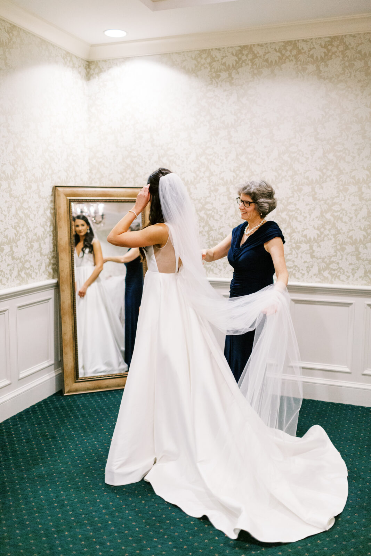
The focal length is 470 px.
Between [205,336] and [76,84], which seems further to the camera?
[76,84]

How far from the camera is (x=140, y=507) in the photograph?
234 cm

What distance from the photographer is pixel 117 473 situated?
252 centimetres

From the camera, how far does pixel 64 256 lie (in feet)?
12.6

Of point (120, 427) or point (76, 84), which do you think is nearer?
point (120, 427)

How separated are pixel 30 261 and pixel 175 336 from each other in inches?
65.6

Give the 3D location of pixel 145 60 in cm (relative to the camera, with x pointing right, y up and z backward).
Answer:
(-35, 189, -407)

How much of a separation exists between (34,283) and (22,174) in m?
0.84

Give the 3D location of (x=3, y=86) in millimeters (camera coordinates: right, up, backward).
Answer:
(-1270, 1342, -3258)

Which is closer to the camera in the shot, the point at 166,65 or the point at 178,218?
the point at 178,218

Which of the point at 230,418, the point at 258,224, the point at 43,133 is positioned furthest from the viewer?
the point at 43,133

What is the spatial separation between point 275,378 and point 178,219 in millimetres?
985

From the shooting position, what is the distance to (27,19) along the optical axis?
134 inches

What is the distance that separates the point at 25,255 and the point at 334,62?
2.79 meters

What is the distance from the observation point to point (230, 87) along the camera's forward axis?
12.6 ft

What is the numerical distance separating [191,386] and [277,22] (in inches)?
111

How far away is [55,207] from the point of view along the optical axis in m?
3.83

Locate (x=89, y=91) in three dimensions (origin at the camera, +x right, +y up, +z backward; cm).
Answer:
(-88, 170, -427)

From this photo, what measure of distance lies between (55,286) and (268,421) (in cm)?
226

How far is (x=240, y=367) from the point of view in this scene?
293cm

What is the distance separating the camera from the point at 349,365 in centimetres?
374

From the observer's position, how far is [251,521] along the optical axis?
2.07 metres

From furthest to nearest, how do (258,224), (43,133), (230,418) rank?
1. (43,133)
2. (258,224)
3. (230,418)
